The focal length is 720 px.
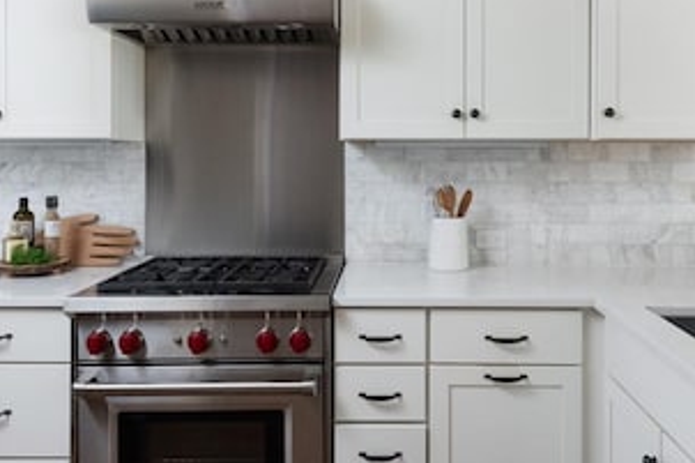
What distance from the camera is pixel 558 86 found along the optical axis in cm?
236

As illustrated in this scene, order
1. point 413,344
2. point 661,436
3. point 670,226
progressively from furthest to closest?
point 670,226, point 413,344, point 661,436

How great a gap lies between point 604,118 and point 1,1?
2057 millimetres

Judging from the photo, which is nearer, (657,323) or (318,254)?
(657,323)

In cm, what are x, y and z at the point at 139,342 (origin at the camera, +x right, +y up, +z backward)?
(-60, -31, -212)

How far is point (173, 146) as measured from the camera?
9.08 feet

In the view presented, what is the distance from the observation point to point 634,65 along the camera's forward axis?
7.56ft

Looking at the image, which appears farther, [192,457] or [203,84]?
[203,84]

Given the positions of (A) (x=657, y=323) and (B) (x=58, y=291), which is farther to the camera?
(B) (x=58, y=291)

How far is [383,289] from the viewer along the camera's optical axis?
221 centimetres

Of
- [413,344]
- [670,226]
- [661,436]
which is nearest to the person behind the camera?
[661,436]

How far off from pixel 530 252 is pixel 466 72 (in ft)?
2.50

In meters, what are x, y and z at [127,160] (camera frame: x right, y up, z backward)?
(-0.84, 0.28, -2.77)

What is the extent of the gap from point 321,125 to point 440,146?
1.52ft

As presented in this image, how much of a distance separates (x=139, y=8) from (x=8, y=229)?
3.53 feet

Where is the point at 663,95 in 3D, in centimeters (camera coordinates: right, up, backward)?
(104, 45, -231)

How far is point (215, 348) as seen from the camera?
213 cm

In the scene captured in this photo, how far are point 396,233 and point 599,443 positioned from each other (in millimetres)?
1025

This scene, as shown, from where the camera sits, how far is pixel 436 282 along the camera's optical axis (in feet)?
7.68

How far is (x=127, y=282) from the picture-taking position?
2252mm

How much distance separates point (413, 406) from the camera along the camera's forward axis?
7.06 feet

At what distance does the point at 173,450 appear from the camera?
86.7 inches

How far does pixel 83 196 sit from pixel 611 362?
6.47 feet
